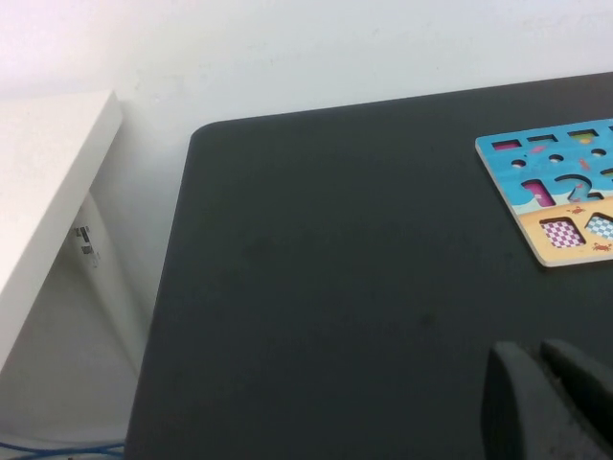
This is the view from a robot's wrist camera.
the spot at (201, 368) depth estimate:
37 cm
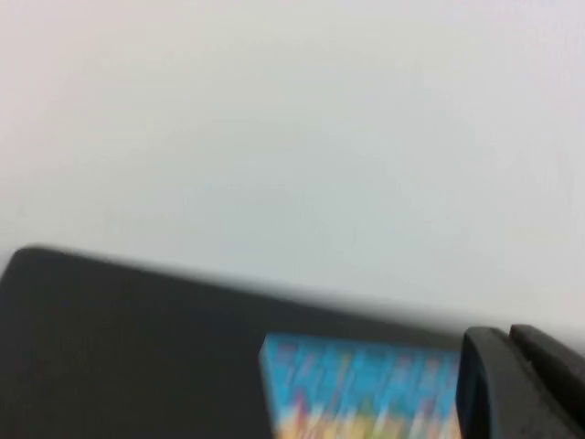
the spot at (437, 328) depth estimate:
77 cm
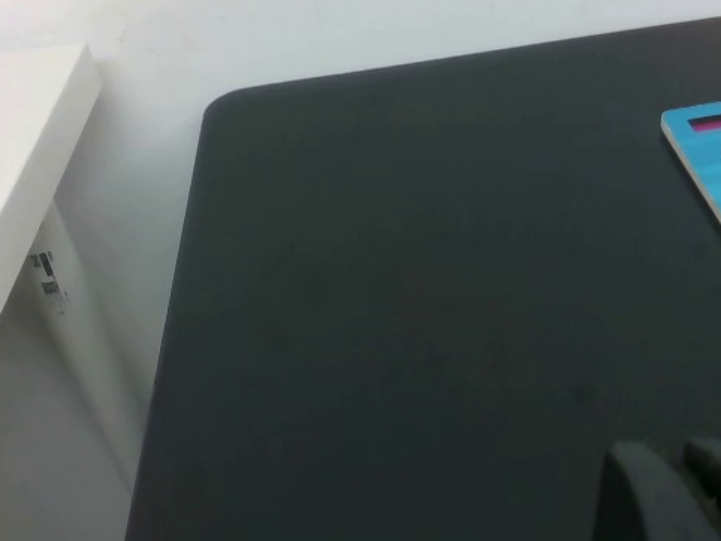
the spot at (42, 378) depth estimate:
77 cm
